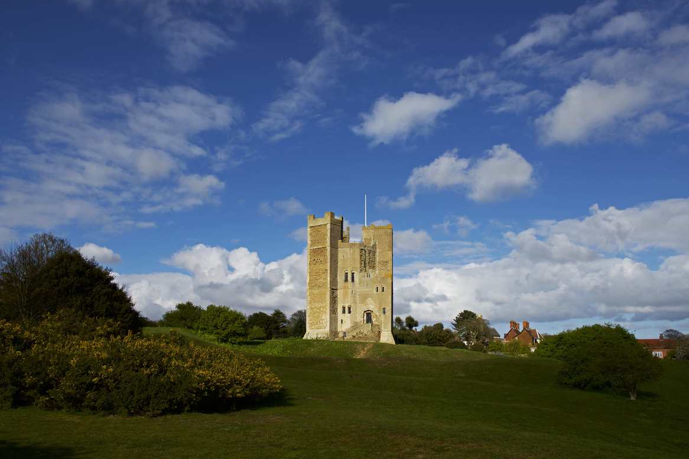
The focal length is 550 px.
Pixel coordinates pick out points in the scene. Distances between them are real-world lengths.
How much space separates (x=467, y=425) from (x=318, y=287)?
47.2 m

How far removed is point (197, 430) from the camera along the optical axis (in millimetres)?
17453

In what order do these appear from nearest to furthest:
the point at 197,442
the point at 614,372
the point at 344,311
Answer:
1. the point at 197,442
2. the point at 614,372
3. the point at 344,311

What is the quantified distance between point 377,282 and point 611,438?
46871 millimetres

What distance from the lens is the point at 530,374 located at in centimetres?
4132

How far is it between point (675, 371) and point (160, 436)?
4404 centimetres

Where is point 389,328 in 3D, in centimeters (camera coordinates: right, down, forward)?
(534, 1187, 6616)

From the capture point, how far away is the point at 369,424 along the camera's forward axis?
1926 cm

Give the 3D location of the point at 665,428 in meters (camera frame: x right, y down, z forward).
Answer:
(14.00, 8.68, 24.10)

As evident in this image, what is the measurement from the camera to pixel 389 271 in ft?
223

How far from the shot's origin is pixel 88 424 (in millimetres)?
17968

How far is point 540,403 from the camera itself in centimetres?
2896

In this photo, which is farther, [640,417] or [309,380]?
[309,380]

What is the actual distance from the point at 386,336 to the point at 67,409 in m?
48.5

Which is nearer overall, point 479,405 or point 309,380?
point 479,405

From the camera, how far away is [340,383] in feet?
111

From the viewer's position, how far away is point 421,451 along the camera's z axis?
15.5m

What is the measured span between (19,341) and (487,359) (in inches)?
1500

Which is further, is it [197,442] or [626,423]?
[626,423]

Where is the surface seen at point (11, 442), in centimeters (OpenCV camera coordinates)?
(-868, 558, 1442)

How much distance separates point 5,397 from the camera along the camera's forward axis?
65.9 ft

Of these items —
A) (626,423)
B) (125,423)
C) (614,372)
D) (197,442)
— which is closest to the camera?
(197,442)

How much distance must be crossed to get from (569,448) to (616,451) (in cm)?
160
